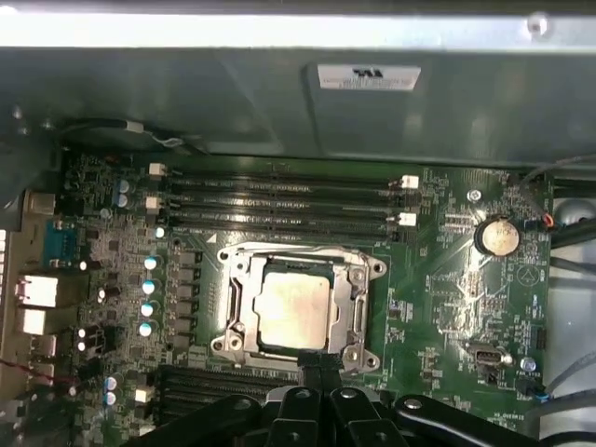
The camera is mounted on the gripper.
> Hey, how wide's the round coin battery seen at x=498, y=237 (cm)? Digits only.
2.4
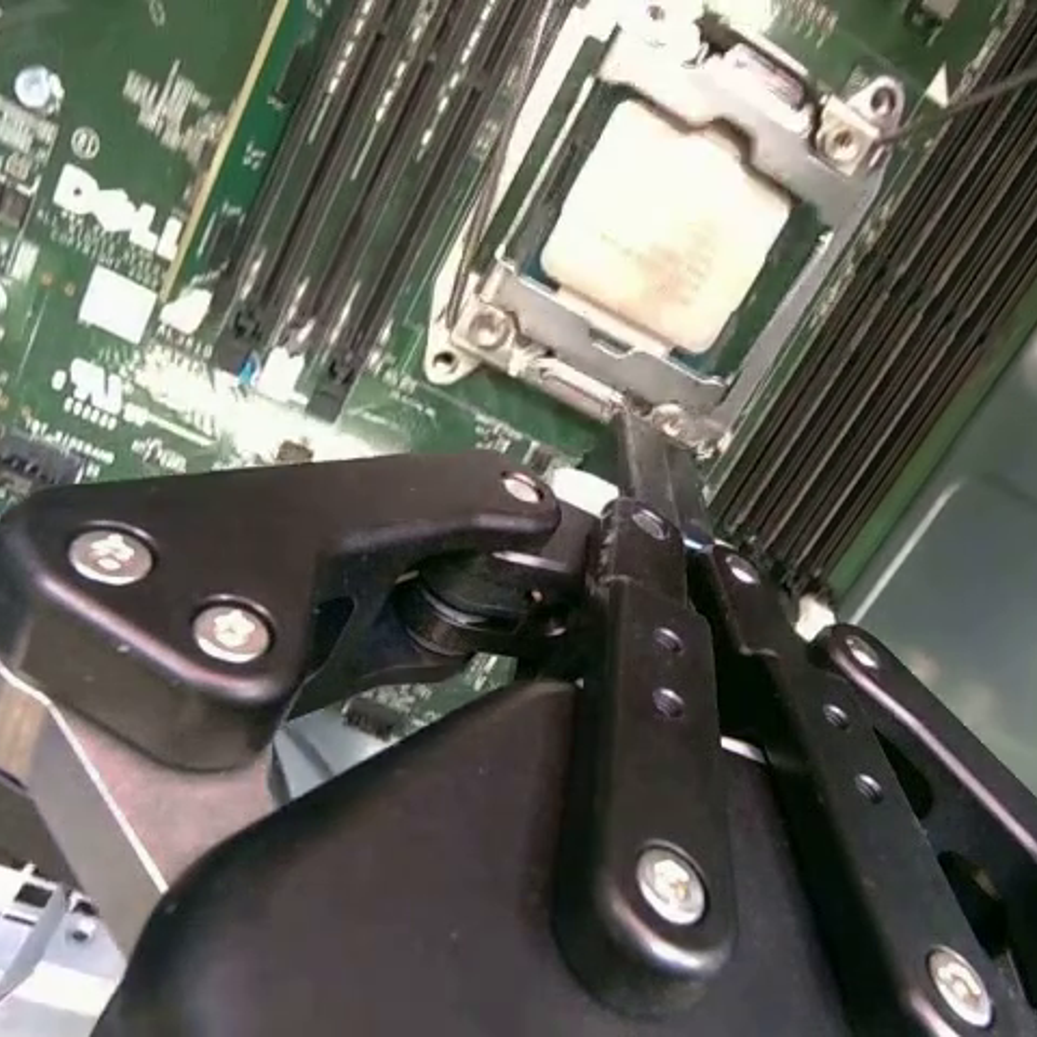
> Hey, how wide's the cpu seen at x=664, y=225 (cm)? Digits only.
4.3
